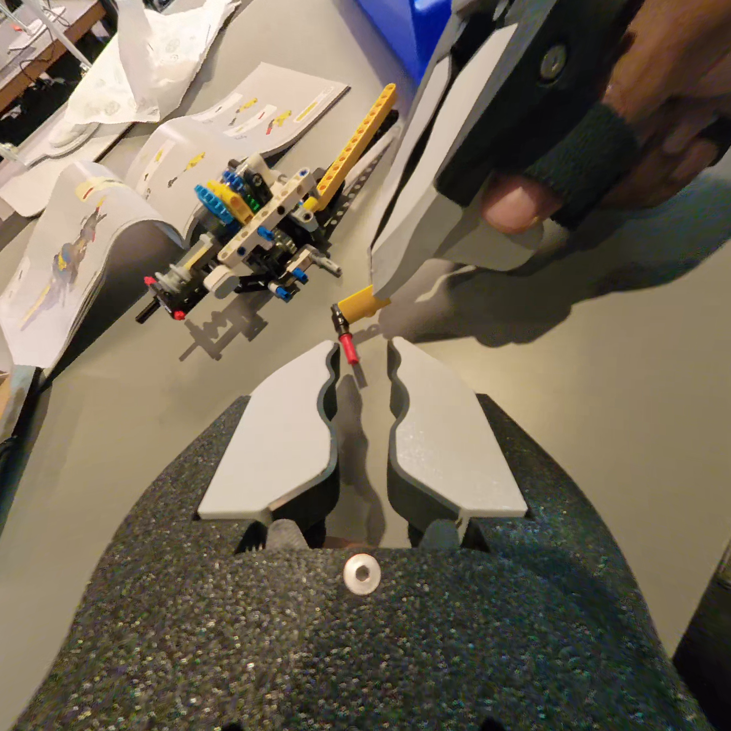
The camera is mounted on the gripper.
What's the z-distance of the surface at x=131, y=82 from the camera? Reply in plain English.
The z-distance from the camera to the surface at x=131, y=82 is 0.314 m.
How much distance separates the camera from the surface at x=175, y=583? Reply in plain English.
The image puts the surface at x=175, y=583 at a depth of 0.052 m.
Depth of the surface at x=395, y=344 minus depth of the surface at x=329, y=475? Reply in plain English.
Relative to the surface at x=329, y=475, the surface at x=395, y=344 is further back by 0.049 m.
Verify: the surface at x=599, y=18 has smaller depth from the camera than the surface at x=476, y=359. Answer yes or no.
Yes
